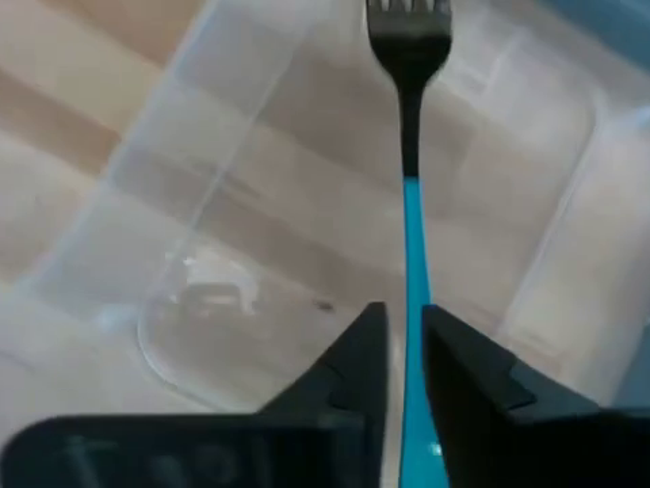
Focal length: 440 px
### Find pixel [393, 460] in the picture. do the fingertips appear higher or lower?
higher

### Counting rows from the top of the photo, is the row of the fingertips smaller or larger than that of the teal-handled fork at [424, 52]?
larger

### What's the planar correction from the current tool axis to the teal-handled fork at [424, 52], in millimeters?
right: 6, then up: 63

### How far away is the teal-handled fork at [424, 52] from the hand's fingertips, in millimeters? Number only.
76

